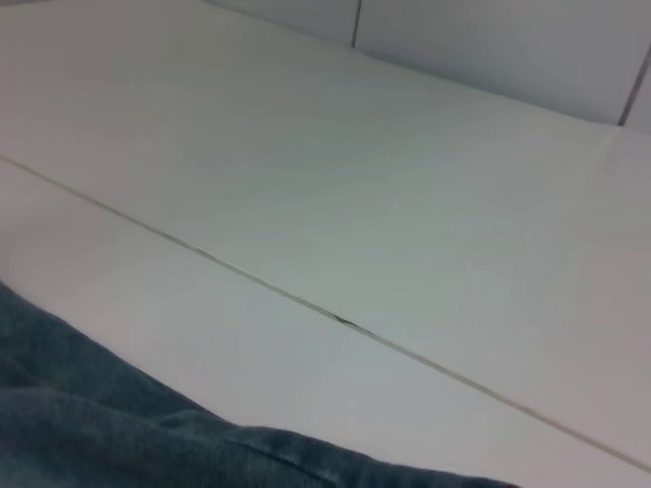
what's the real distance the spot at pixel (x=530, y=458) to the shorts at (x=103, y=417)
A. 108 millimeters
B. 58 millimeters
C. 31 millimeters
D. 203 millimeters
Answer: D.
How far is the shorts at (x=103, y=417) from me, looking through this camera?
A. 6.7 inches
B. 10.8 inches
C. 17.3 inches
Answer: B.
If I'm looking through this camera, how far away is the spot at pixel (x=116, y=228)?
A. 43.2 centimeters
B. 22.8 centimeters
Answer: A.
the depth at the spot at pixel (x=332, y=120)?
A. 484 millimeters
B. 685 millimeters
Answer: B.
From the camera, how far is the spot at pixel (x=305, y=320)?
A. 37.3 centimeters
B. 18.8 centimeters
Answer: A.
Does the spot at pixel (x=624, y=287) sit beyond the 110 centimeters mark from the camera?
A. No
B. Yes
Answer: A.
